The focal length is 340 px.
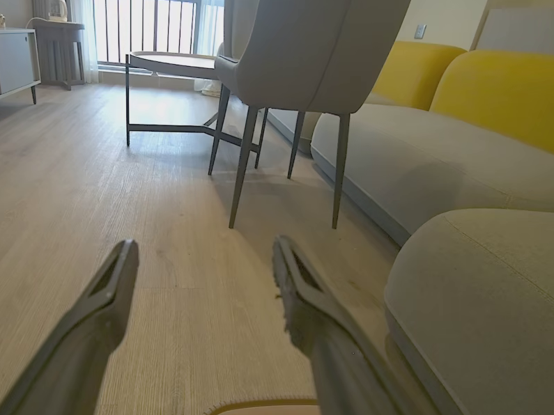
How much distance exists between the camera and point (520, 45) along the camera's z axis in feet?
6.585

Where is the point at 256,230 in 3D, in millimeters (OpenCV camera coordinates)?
(-77, 78, 1206)

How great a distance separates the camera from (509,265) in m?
0.566

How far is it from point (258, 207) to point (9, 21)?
9.929ft

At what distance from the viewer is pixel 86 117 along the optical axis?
87.50 inches

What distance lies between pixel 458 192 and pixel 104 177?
4.284ft

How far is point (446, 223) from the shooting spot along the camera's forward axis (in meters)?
0.693

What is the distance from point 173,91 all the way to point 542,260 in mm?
3625

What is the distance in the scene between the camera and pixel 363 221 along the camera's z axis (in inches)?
55.50

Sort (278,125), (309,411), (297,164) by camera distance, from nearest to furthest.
(309,411) → (297,164) → (278,125)

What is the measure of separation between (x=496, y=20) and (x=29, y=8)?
12.754 ft

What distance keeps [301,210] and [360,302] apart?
0.530 metres

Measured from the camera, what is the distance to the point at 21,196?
1.123 metres

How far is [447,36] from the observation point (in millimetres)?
2470

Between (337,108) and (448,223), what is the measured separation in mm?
570

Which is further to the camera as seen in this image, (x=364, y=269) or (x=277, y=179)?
(x=277, y=179)

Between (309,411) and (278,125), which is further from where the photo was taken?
(278,125)

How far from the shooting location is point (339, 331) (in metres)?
0.079

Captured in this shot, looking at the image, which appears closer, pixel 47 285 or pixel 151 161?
pixel 47 285

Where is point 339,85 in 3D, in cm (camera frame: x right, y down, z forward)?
(18.3, -36.9, 105.6)

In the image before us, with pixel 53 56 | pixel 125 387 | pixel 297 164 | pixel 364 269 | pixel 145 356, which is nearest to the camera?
pixel 125 387

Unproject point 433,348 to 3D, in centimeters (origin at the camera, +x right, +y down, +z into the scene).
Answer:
(27.1, 24.8, 64.8)

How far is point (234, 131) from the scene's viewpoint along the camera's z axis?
2.125m
